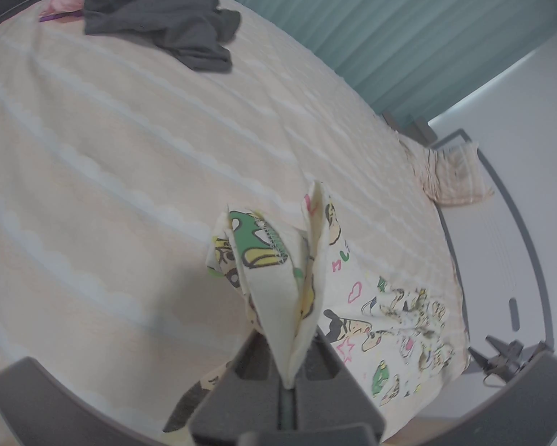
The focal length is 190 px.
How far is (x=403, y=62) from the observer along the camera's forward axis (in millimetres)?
877

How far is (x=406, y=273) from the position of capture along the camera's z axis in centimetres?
35.5

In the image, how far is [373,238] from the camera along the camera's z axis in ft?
1.040

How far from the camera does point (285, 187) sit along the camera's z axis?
0.232 meters

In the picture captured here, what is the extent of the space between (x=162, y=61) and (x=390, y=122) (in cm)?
166.7

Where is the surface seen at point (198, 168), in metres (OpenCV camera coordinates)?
(-0.080, -0.054, 0.174)

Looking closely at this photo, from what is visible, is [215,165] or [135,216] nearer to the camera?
[135,216]

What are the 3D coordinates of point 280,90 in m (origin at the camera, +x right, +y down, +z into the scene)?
(0.001, -0.270, 0.331)

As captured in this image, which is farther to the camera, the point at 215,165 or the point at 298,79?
the point at 298,79

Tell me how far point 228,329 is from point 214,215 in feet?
0.326

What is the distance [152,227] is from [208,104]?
180 mm

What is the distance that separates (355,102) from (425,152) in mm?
656

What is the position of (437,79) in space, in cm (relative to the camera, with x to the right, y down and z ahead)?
(124.3, -110.6, 90.6)

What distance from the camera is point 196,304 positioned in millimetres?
132

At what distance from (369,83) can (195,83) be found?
145.5cm

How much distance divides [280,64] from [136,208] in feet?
1.690

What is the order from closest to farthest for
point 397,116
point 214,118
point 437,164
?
point 214,118 < point 437,164 < point 397,116

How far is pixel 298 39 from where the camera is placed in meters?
0.909

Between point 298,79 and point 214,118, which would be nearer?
point 214,118

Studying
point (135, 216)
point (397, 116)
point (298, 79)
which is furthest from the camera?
point (397, 116)

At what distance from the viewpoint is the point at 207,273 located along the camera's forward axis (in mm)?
146

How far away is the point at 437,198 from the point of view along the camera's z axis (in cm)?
90.9

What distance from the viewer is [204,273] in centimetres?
14.4
